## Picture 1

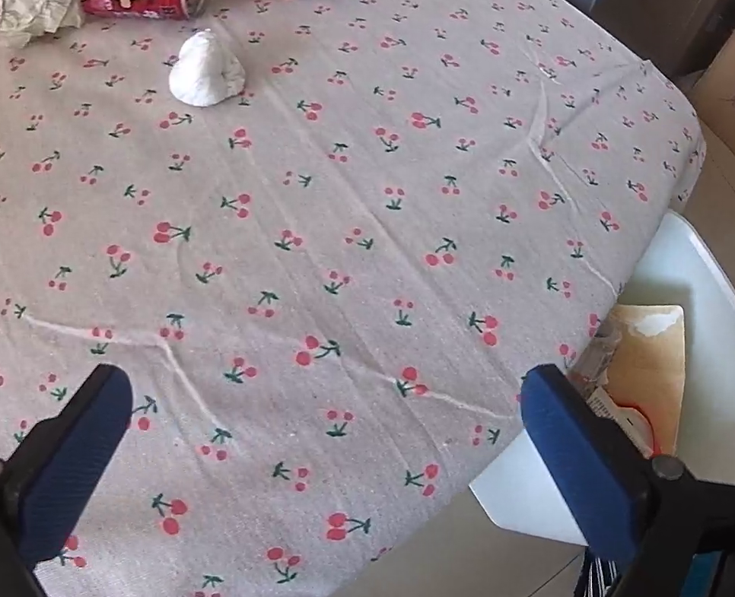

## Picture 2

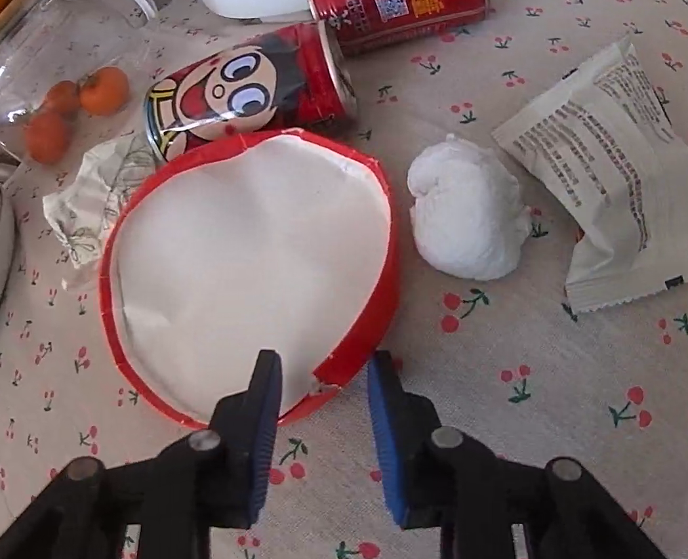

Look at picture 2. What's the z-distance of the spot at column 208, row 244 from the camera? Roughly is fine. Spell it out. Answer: Six inches.
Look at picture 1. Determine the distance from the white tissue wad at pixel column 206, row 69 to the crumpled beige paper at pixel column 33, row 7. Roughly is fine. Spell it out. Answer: Six inches.
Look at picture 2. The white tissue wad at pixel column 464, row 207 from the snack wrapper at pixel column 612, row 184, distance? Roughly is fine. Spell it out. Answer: Two inches.
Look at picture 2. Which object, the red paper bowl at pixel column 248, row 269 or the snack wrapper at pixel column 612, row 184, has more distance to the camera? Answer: The red paper bowl.
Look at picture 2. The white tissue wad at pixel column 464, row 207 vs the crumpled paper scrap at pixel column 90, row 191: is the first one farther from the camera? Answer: No.
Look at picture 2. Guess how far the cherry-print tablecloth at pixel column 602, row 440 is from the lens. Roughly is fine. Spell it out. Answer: Four inches.
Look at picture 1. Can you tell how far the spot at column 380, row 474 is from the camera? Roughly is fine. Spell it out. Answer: Seven inches.
